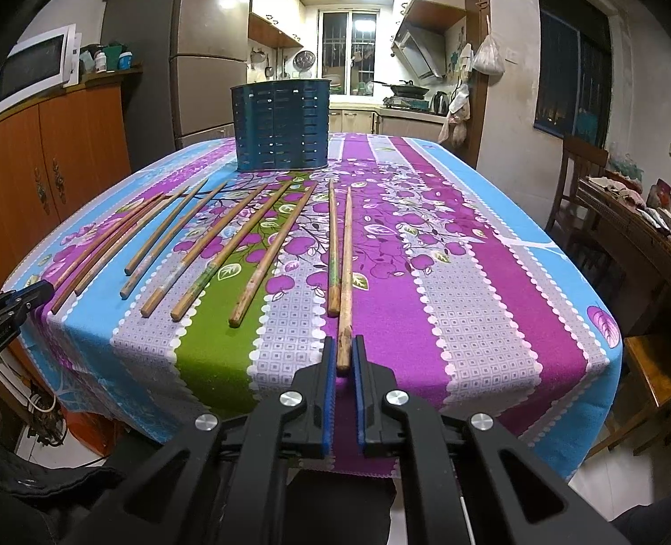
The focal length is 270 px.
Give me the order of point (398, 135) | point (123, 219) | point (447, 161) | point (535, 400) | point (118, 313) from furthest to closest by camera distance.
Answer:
point (398, 135) → point (447, 161) → point (123, 219) → point (118, 313) → point (535, 400)

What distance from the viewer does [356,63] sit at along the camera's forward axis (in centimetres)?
287.2

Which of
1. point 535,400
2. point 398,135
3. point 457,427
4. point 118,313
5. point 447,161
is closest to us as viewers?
point 457,427

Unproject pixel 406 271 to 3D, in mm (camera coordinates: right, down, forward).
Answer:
(51, -1, 189)

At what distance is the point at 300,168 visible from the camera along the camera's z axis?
15.39 inches

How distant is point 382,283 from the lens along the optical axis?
179mm

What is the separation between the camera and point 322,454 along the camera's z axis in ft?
0.209

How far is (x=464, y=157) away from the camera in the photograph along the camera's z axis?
4.779 feet

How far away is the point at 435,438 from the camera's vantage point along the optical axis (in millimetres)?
58

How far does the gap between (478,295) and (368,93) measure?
12.635 feet

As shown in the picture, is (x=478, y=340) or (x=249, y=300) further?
(x=249, y=300)

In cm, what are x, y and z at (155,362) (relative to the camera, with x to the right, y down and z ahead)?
(-10.4, 5.0, 12.6)

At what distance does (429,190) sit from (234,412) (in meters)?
0.326

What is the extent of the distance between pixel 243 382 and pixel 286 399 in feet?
0.191

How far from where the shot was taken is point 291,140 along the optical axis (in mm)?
363

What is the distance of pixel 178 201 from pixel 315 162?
0.208 m

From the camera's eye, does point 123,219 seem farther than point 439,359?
Yes

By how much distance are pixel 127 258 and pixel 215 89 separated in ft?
3.779

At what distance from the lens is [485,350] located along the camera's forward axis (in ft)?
0.427

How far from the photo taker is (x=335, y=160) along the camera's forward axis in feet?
1.464

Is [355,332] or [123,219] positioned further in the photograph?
[123,219]

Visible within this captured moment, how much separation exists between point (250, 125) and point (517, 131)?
5.296 ft

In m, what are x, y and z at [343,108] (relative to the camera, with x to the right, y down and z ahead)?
(0.084, -1.927, 2.792)
